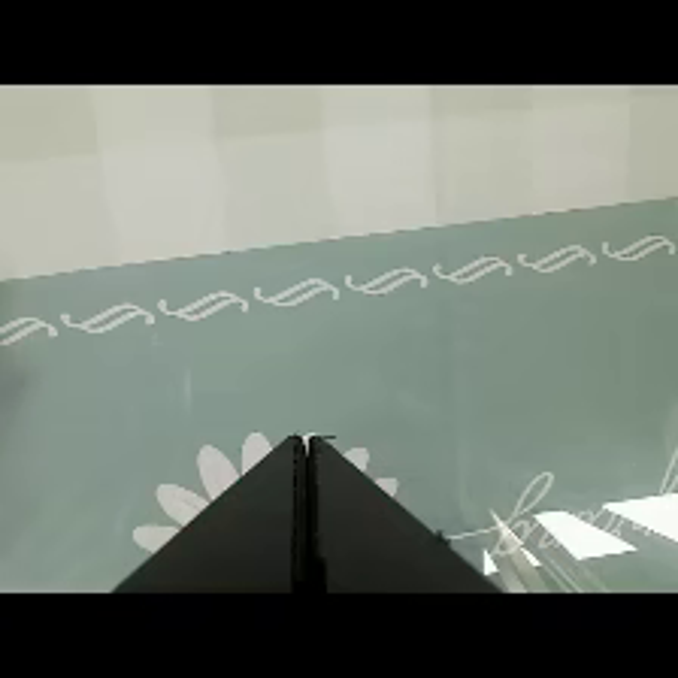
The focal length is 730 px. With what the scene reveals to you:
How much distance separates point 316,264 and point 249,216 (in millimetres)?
30

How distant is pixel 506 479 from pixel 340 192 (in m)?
0.140

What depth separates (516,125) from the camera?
0.880 ft

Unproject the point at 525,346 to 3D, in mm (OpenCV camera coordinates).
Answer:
(84, -2, 293)

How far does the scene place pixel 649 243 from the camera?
0.954 ft

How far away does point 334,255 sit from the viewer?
27.0 centimetres

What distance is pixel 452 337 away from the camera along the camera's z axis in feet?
0.941

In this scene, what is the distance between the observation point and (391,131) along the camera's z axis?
26.1 centimetres

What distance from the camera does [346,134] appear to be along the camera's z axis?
0.258 meters

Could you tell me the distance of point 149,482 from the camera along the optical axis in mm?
280

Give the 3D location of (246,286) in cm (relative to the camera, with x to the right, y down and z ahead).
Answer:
(-2.5, -2.4, 26.7)

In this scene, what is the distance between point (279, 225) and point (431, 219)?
0.187ft

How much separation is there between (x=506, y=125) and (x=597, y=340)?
0.315ft

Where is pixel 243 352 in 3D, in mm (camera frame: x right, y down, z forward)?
(-27, 1, 273)

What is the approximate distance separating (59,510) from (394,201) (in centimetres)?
17.2

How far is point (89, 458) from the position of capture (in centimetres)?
27.4

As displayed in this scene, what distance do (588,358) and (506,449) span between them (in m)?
0.050

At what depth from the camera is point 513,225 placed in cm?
27.9
